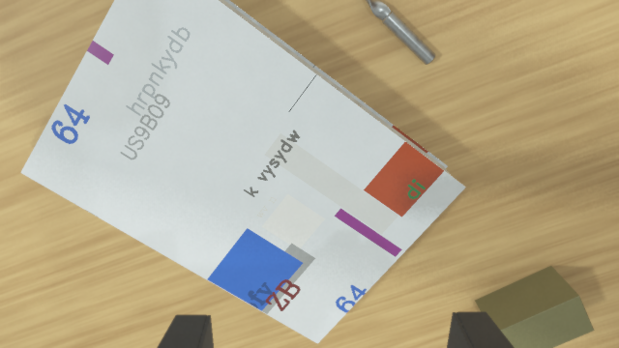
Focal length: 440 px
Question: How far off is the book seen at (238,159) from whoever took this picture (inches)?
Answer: 8.8 in

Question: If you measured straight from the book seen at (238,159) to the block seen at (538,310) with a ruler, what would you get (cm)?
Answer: 20.0 cm

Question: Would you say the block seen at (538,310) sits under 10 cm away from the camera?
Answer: no

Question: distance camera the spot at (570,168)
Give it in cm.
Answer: 26.3 cm

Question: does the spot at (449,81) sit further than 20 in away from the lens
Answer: no

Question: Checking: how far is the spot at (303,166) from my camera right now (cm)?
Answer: 22.6 cm

